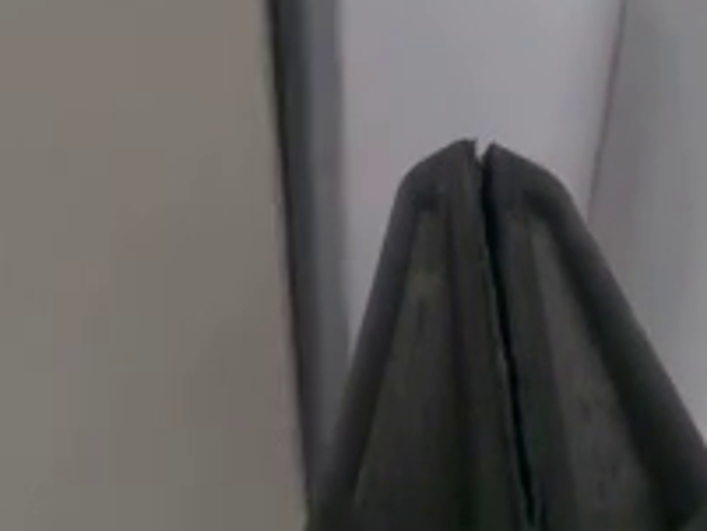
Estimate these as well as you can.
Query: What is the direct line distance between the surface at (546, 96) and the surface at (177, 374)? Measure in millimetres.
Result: 363
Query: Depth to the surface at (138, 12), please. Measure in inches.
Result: 15.7
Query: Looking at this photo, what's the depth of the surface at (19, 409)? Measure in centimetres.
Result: 54.9
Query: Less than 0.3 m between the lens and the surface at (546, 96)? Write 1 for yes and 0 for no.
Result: 0
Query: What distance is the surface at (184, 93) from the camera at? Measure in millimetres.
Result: 421
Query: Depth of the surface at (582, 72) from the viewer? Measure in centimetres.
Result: 76.2
